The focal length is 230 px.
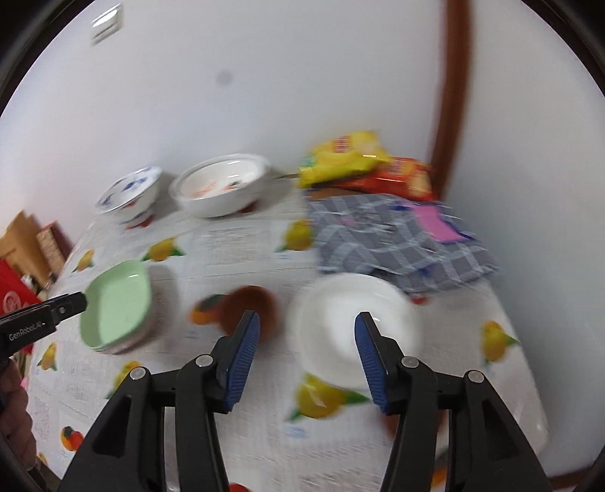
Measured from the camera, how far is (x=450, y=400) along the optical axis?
60 millimetres

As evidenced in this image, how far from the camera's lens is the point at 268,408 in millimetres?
201

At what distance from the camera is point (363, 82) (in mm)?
403

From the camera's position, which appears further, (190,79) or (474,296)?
(190,79)

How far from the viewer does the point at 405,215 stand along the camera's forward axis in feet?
1.148

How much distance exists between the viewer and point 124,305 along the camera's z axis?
264 mm

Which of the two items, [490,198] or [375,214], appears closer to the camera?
[375,214]

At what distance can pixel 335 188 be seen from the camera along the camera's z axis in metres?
0.464

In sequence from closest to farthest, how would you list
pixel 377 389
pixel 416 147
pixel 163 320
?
pixel 377 389, pixel 163 320, pixel 416 147

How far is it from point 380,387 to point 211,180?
20.52 inches

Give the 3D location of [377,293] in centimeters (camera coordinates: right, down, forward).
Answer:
(7.5, 3.8, 24.2)

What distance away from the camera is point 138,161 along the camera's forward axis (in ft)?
1.455

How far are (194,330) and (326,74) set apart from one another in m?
0.535

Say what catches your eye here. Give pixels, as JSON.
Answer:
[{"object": "small white bowl", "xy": [352, 329]}]

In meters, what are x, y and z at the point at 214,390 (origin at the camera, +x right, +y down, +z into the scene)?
(-0.031, 0.044, 0.065)

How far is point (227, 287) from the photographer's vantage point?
310 millimetres

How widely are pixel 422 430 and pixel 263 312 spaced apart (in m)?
0.231

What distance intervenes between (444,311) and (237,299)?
10.66 inches
